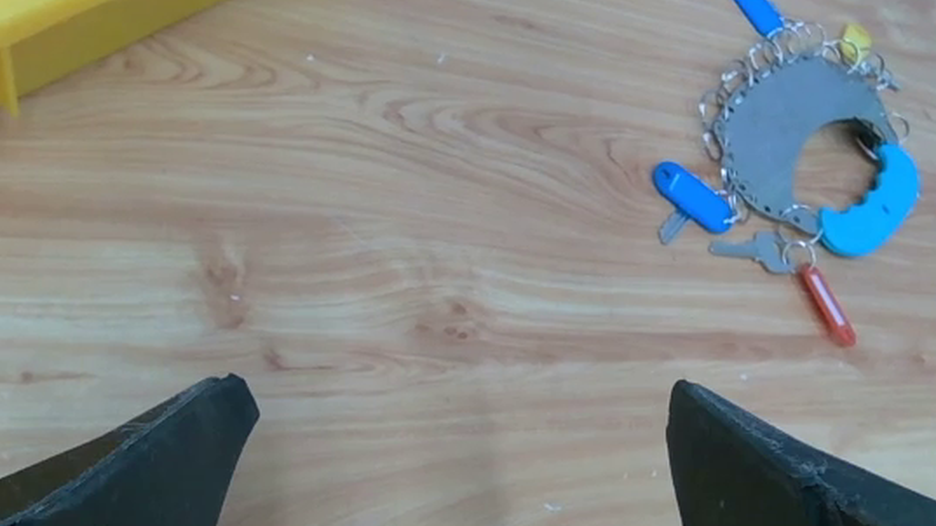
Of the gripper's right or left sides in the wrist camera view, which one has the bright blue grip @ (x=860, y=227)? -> Right
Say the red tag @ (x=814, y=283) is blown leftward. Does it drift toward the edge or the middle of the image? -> The middle
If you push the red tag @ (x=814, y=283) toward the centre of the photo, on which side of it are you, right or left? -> Right
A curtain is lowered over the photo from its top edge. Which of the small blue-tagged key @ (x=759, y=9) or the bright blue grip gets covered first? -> The small blue-tagged key
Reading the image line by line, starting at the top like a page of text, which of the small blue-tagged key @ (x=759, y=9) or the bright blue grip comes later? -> The bright blue grip
